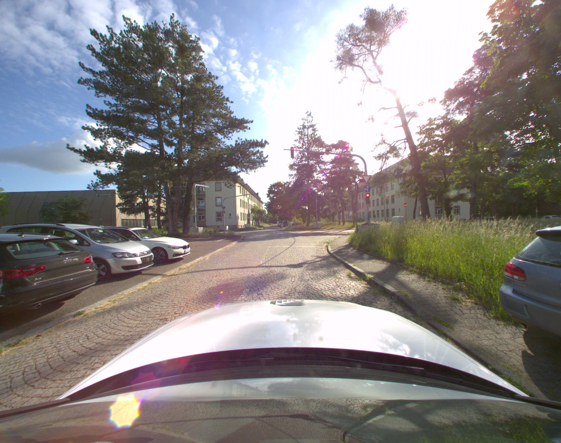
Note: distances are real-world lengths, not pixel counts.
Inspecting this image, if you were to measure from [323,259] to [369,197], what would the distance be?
6749cm

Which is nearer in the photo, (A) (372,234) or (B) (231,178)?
(A) (372,234)

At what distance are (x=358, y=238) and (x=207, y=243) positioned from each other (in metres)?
11.1

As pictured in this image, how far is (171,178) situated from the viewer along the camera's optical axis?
16133 millimetres

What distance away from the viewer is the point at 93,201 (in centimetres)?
4946

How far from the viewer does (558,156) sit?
16.3 m

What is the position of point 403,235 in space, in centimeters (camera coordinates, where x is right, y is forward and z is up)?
(406, 715, -52)

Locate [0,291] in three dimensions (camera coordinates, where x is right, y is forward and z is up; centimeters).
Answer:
(-429, 318, -106)

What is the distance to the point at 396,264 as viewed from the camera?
21.4ft

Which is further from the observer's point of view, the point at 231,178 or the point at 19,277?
the point at 231,178

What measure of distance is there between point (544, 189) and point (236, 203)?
45.8m

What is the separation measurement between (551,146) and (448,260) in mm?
21071

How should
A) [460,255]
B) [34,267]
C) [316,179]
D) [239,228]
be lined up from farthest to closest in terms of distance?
[239,228] → [316,179] → [460,255] → [34,267]

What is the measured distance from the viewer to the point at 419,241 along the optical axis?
6746mm

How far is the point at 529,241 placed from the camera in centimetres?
255

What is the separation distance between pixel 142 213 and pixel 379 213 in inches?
2379

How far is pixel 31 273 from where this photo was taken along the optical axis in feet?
11.2

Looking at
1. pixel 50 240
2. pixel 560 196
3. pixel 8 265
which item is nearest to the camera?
pixel 8 265

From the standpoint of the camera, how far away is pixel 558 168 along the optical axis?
46.8ft

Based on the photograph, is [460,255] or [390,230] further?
[390,230]

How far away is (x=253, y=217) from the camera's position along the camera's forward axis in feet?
225

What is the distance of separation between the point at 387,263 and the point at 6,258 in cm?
851

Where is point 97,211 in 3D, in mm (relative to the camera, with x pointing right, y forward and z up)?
(-43818, 49338, 1961)
